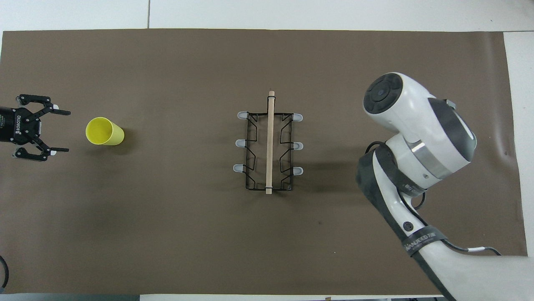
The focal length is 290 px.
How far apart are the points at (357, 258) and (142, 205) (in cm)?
64.2
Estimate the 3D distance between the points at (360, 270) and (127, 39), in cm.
98.6
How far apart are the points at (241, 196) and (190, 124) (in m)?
0.27
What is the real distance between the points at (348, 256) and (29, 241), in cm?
91.6
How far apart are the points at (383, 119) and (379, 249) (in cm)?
52.1
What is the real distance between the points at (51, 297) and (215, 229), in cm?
138.0
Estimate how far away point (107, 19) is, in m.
0.91
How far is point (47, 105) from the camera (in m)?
0.67
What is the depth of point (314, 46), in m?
0.89
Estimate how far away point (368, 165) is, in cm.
46.5
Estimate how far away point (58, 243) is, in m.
0.82
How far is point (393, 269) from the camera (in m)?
0.82
